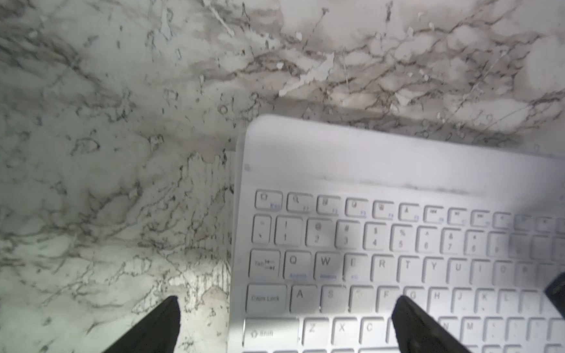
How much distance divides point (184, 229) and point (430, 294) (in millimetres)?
155

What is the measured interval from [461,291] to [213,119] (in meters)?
0.186

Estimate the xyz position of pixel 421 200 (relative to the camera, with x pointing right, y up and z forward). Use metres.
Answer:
(0.081, -0.013, 0.127)

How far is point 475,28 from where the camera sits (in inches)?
6.79

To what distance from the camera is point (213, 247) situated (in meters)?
0.143

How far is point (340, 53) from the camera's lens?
6.11 inches

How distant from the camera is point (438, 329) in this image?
0.070 metres

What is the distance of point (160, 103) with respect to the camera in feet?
0.448

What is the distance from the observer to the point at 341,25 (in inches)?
6.10

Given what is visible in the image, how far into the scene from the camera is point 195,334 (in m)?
0.141

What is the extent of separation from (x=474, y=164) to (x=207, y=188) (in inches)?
6.46

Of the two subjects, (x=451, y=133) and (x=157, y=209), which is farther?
(x=451, y=133)

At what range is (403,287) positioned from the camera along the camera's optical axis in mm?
124

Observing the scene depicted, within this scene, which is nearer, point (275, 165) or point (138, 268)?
point (275, 165)

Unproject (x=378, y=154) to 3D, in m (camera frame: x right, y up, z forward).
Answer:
(0.053, 0.011, 0.120)

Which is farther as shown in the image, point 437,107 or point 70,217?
point 437,107

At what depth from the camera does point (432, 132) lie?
0.550 feet

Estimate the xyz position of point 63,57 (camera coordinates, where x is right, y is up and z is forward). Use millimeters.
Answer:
(-126, 64, 128)

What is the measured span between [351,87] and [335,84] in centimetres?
1.2

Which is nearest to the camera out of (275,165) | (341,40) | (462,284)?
(275,165)

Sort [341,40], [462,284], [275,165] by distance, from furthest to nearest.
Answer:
[341,40]
[462,284]
[275,165]

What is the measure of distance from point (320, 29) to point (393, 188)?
0.112m

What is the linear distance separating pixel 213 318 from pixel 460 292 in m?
0.158
